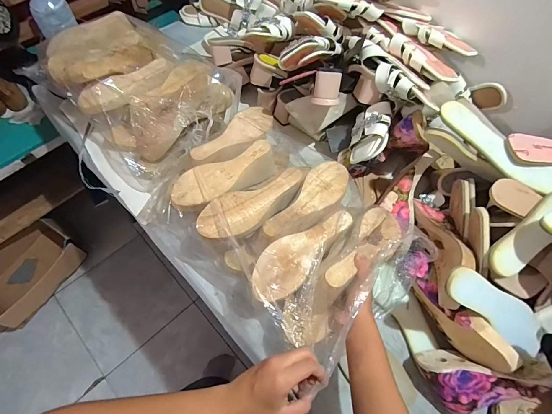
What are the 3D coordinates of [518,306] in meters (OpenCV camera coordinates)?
(0.388, 0.160, 0.517)

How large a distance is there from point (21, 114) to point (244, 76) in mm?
699

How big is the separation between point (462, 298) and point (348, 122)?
41.0 cm

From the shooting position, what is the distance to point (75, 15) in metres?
0.83

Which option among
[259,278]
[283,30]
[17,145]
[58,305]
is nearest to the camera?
[259,278]

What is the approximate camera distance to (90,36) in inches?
27.72

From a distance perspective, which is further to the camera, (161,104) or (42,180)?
(42,180)

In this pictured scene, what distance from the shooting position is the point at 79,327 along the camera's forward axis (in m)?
1.22

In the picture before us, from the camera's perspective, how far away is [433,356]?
523mm

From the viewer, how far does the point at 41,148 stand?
2.947 feet

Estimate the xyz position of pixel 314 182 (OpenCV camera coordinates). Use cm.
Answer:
(6.9, -4.4, 56.9)

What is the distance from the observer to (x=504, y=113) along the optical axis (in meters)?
0.69

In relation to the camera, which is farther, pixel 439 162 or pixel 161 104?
pixel 439 162

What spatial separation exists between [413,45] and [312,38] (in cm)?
19.7

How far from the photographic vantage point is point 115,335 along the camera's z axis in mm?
1210

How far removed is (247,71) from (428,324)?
68.4cm

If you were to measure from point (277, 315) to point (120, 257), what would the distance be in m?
1.16

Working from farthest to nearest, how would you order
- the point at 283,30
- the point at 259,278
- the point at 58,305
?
the point at 58,305 → the point at 283,30 → the point at 259,278

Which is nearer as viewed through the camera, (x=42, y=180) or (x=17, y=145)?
(x=17, y=145)

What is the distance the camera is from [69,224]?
4.223 ft

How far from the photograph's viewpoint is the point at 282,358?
1.234 feet

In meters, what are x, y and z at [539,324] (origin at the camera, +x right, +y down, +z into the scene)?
(0.429, 0.192, 0.526)

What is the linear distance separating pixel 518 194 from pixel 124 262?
1370 mm
